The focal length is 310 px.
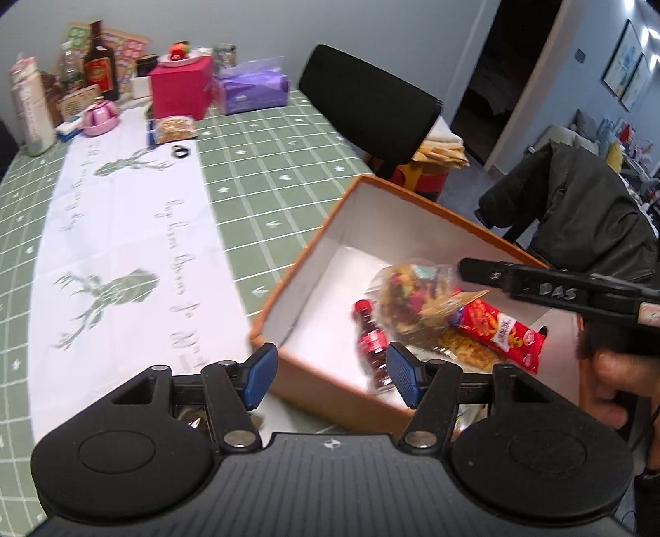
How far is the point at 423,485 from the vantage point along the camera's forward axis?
0.045 m

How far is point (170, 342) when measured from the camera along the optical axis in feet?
0.928

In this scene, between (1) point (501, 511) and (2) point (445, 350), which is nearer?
(1) point (501, 511)

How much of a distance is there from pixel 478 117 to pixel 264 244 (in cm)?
320.2

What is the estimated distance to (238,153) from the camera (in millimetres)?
487

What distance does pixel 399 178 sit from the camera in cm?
96.3

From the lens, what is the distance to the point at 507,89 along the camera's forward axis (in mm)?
2003

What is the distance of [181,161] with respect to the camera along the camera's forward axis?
452 millimetres

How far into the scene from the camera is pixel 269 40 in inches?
27.53

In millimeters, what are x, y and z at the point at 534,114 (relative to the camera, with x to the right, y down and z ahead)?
(1426, -1122, 1594)

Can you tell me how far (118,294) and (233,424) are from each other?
0.327 meters

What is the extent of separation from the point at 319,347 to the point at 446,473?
0.882 feet

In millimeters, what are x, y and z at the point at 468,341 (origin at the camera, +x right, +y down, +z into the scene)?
(152, 75, 314)

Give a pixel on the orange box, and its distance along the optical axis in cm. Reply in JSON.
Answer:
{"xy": [417, 197], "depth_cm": 30.3}

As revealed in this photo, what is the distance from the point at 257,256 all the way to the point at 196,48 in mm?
679

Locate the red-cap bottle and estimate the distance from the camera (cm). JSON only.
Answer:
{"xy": [371, 340], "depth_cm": 29.9}

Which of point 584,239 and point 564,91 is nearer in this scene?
point 584,239

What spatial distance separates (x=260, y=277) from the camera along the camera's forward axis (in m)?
0.351

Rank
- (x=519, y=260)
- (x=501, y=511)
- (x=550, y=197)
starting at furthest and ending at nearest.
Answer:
(x=550, y=197), (x=519, y=260), (x=501, y=511)
